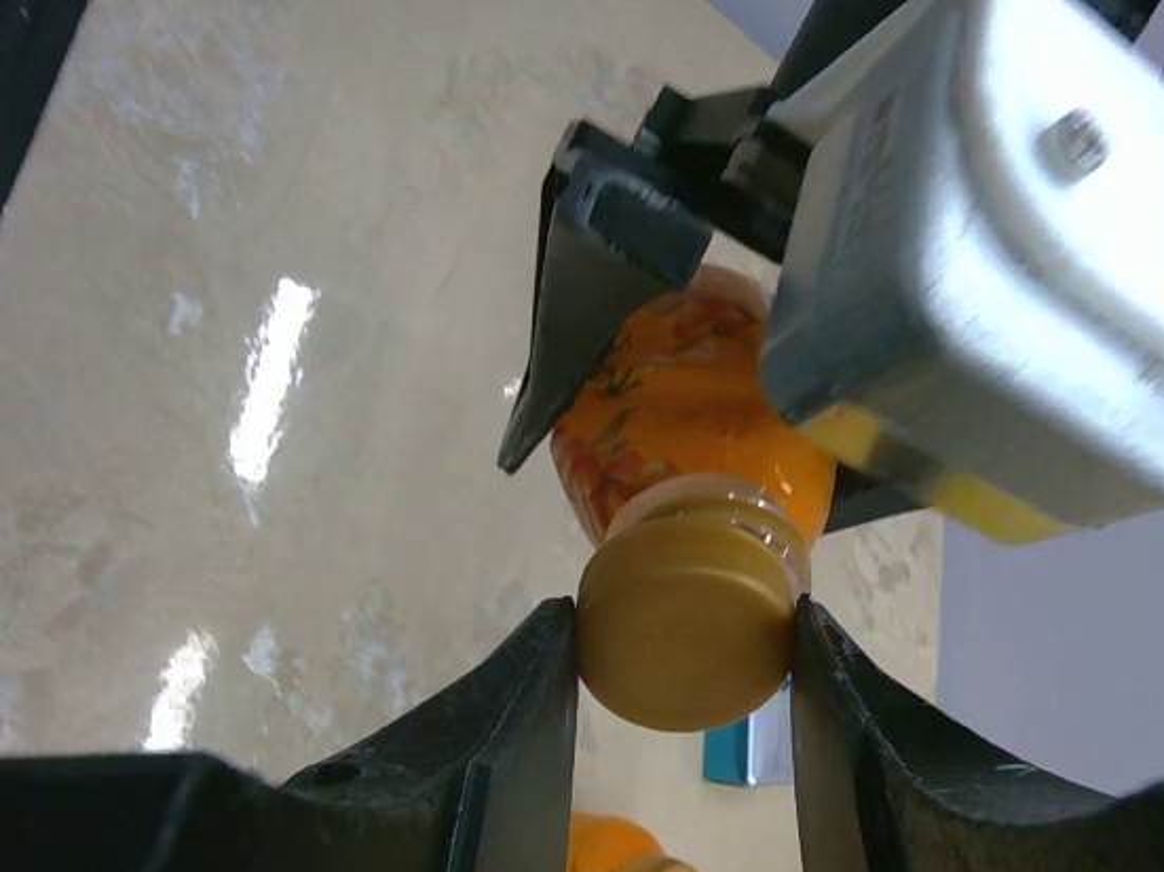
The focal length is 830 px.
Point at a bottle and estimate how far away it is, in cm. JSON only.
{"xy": [698, 490], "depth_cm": 15.3}
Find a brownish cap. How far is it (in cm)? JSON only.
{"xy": [683, 596], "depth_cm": 13.5}
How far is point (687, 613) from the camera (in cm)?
13.7
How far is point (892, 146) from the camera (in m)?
0.078
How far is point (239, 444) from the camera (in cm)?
38.8
